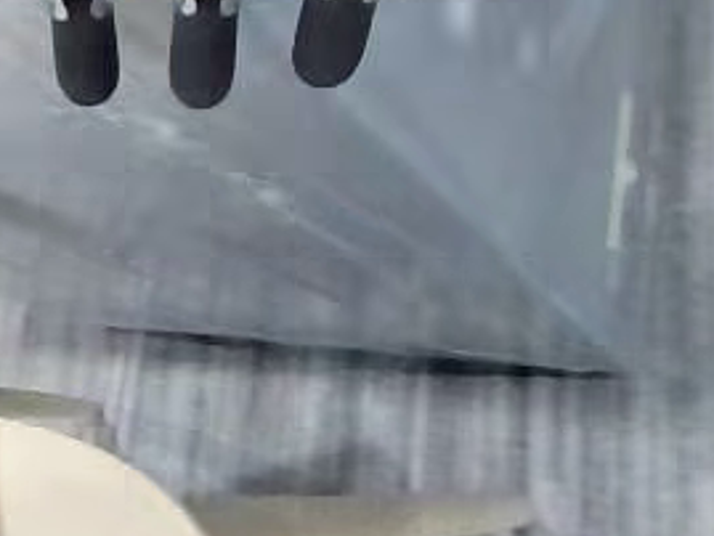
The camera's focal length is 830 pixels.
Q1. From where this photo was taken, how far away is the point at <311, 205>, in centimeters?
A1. 33.5

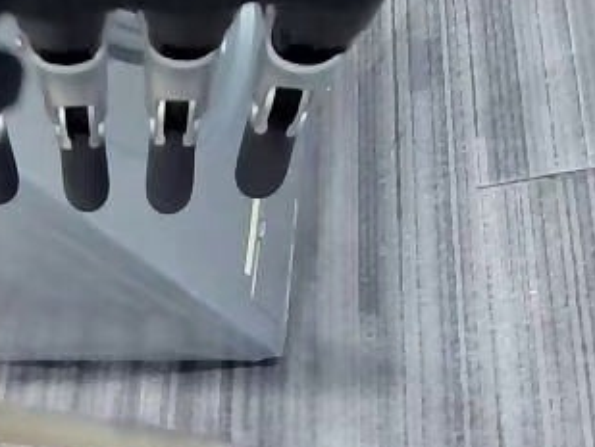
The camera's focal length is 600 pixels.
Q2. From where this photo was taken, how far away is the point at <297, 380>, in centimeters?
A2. 64.4

